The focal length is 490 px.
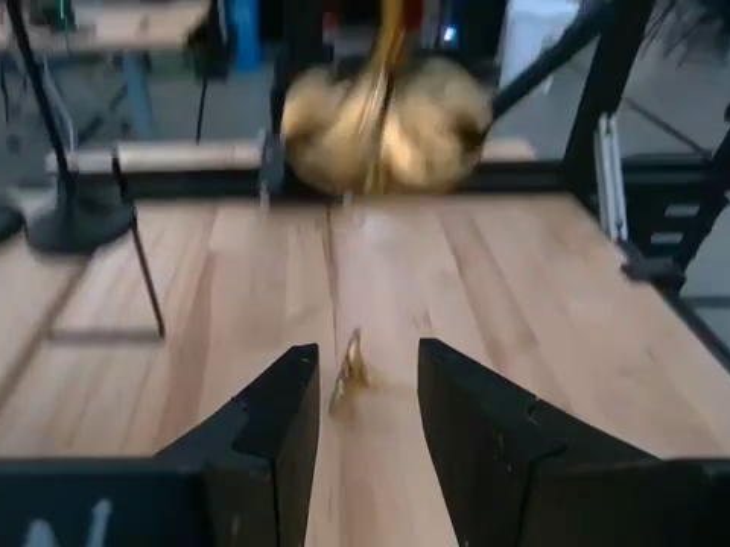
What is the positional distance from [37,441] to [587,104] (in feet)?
2.186

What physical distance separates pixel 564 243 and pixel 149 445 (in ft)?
1.584

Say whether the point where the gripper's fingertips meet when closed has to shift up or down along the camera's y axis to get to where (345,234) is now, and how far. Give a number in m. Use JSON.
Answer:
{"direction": "up", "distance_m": 0.065}

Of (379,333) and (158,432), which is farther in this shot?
(379,333)

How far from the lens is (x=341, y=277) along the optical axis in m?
0.515

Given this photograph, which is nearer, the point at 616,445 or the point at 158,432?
the point at 616,445

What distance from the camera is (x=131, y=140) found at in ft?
9.072

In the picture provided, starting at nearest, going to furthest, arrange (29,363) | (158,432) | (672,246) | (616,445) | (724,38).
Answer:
(616,445) → (29,363) → (158,432) → (672,246) → (724,38)

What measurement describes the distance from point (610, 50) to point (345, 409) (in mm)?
500

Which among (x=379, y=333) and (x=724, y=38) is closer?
(x=379, y=333)

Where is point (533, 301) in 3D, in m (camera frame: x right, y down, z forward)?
(0.165, 0.028, 0.500)

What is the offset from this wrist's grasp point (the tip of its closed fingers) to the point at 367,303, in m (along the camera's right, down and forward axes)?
(0.000, 0.009, 0.374)

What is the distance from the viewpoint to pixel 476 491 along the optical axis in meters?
0.076

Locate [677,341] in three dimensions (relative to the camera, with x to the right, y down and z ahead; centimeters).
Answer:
(28.2, 6.1, 46.5)

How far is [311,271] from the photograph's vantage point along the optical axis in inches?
20.47

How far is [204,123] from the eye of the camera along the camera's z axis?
2.940 meters

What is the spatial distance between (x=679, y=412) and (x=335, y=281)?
312 mm

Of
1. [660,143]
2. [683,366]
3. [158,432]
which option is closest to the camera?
[158,432]

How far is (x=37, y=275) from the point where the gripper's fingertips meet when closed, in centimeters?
24.9

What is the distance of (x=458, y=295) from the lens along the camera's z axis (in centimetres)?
50.2

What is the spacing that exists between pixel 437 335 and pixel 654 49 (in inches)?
203.26

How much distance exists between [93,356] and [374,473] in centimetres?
26.0

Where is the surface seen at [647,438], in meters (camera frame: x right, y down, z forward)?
(0.209, 0.123, 0.379)

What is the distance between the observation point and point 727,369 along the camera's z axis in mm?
440

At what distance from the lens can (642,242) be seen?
28.59 inches

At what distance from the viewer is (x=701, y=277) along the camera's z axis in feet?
6.340

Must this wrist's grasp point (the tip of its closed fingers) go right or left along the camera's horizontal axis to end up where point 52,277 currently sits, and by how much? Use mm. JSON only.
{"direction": "left", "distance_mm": 181}
